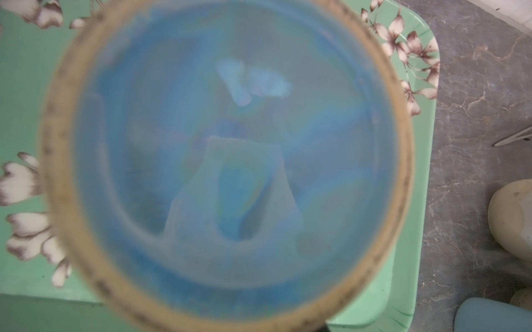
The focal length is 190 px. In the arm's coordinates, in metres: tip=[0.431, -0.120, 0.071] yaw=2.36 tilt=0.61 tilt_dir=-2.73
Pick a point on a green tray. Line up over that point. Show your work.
Green tray: at (65, 311)
Where the gripper would land: (251, 237)
Error right in the image: about -0.121 m
Error up in the image: about -0.034 m
Image right, in the arm's axes = (cos(yaw), sin(yaw)) = (cos(2.36), sin(2.36)) = (-0.710, 0.704)
Image up, in the arm's axes = (-sin(yaw), cos(yaw)) = (-0.704, -0.710)
Move = error right * image right + error up * image up = -0.121 * (-0.710, 0.704) + (-0.034) * (-0.704, -0.710) = (0.110, -0.061) m
Target = tip + move = (0.431, -0.120) + (0.110, -0.061) = (0.541, -0.181) m
Distance to move = sqrt(0.110^2 + (-0.061)^2) = 0.126 m
Lined up before moving (within 0.02 m)? 0.126 >= 0.02, so no
